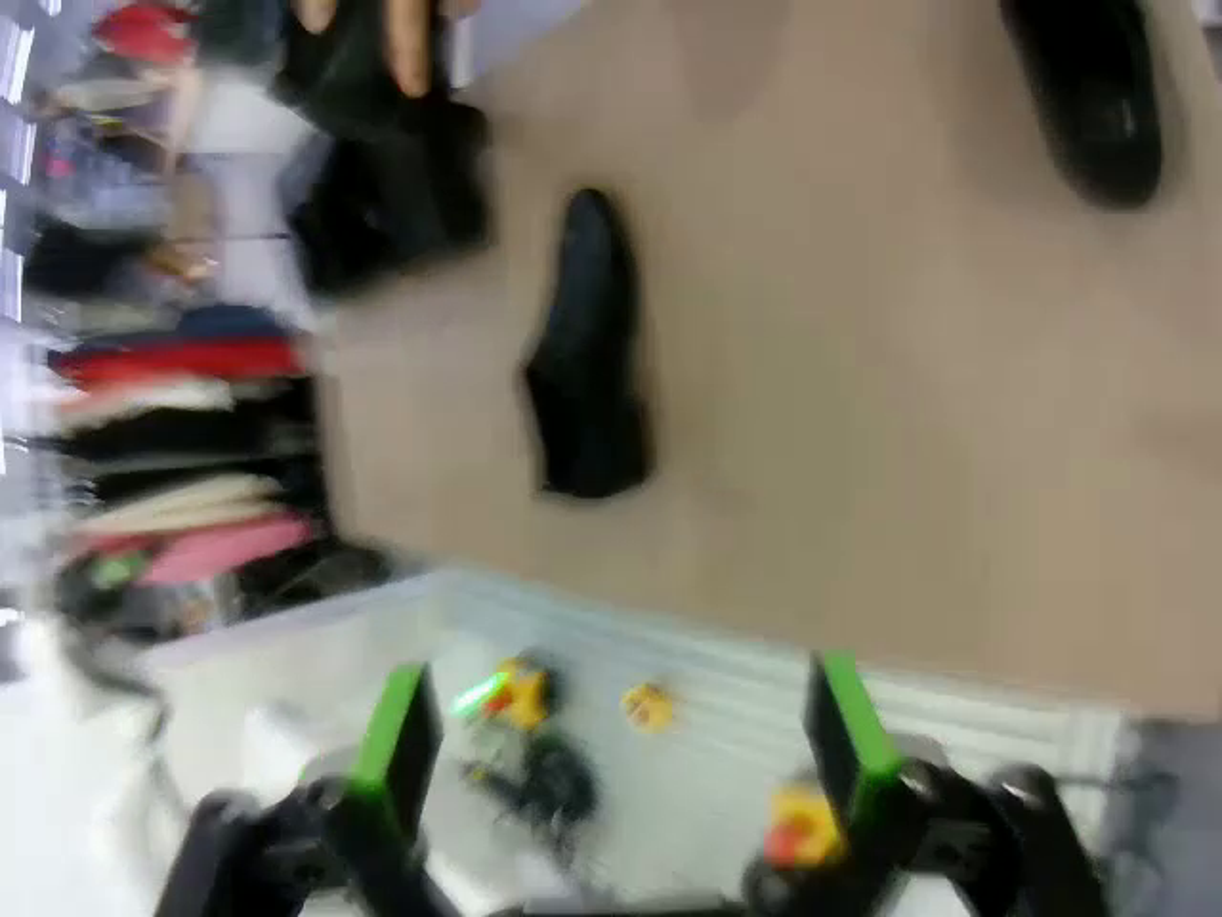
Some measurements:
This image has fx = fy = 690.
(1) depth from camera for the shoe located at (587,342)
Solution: Approximately 545 millimeters.
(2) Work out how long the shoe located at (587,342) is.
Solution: Around 262 millimeters long.
